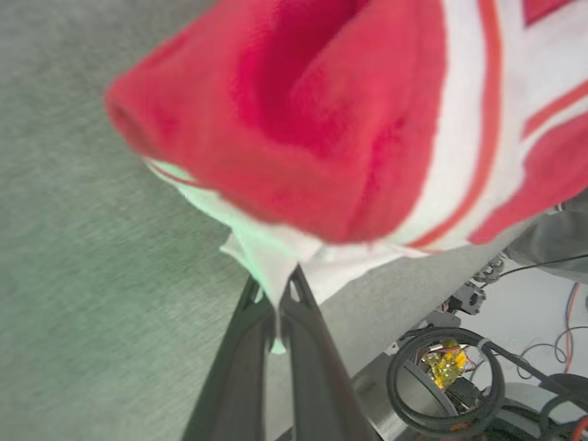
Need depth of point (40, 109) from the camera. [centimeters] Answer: ~8.2cm
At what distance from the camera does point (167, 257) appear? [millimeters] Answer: ~110mm
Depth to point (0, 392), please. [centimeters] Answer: ~9.9cm
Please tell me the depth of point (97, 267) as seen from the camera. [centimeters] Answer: ~10.1cm
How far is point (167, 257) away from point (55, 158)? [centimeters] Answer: ~4.8cm
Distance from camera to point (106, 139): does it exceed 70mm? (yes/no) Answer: yes
